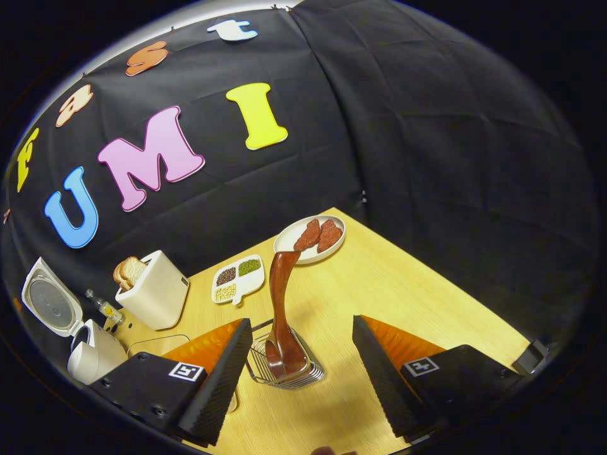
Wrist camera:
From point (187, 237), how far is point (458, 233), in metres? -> 0.986 m
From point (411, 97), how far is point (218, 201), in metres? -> 0.784 m
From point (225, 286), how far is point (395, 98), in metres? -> 0.854 m
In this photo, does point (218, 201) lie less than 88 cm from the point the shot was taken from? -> Yes
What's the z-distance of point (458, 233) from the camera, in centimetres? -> 57.2 cm
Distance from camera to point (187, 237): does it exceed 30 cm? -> Yes
